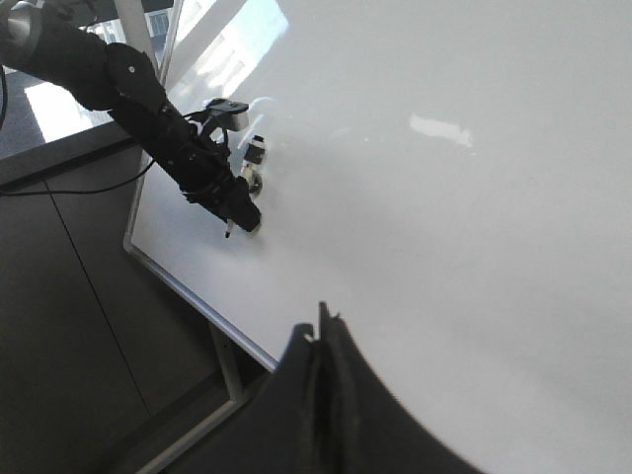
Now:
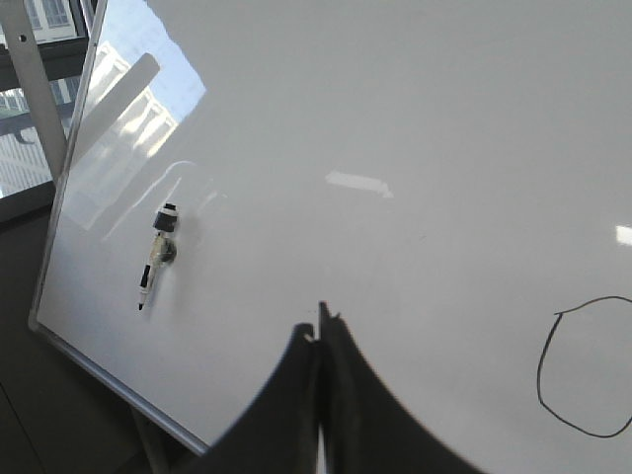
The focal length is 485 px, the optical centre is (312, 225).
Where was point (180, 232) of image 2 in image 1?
[266, 165]
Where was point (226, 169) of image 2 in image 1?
[314, 102]
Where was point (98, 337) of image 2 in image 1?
[186, 261]
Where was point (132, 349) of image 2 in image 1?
[218, 274]
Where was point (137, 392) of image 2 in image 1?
[222, 314]
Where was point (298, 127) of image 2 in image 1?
[393, 58]
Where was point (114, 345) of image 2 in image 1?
[201, 269]
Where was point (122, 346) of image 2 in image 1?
[209, 271]
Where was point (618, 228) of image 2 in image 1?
out of view
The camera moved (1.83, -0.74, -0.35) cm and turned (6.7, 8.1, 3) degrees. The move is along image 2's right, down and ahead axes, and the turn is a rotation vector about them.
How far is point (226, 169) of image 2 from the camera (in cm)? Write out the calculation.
In image 1: (314, 102)
Lens distortion: small
Without the rotation = (314, 102) rotated by (-6.7, -8.1, -3) degrees = (241, 162)
Parallax in x = 241 − 226 = 15 px
Pixels from centre = 241 − 312 = -71 px
Depth = (focal length × move right − pixels from centre × move ahead) / parallax = (485 × 1.83 − (-71) × (-0.35)) / 15 = (887.55 − 24.85) / 15 = 862.7 / 15 = 57.5 cm
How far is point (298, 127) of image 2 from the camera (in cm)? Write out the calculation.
In image 1: (393, 58)
Lens distortion: small
Without the rotation = (393, 58) rotated by (-6.7, -8.1, -3) degrees = (315, 119)
Parallax in x = 315 − 298 = 17 px
Pixels from centre = 315 − 312 = 3 px
Depth = (focal length × move right − pixels from centre × move ahead) / parallax = (485 × 1.83 − 3 × (-0.35)) / 17 = (887.55 − (-1.05)) / 17 = 888.6 / 17 = 52.3 cm
